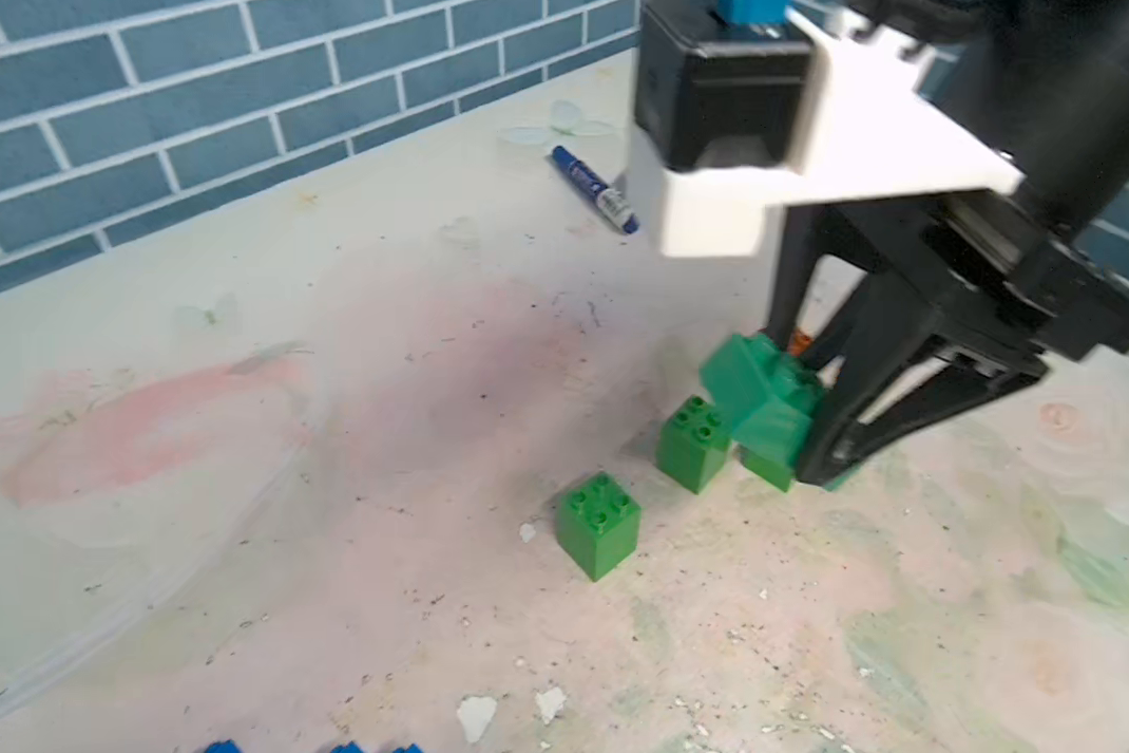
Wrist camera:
Query: Compared with 2 centimeters, is the square green brick at (766, 393) narrower? Reply YES or NO.
Result: NO
Query: Considering only width, is the long green studded brick at (597, 511) too wide to pass between fingers opened to 3 centimeters? Reply YES or NO.
Result: YES
Query: Work out the camera-relative left/right, up/down and forward/back move that takes the square green brick at (766, 393) to the spot where the long green studded brick at (597, 511) is.
Result: Left by 6.3 centimeters, then down by 5.5 centimeters, then forward by 14.0 centimeters
